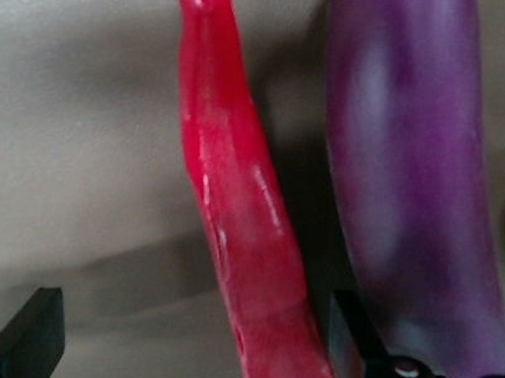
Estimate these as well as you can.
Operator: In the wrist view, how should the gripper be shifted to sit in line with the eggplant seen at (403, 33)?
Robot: right by 50 mm, up by 87 mm
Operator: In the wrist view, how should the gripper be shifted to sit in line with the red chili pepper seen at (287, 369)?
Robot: right by 29 mm, down by 13 mm
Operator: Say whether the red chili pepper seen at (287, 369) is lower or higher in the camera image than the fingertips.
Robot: lower
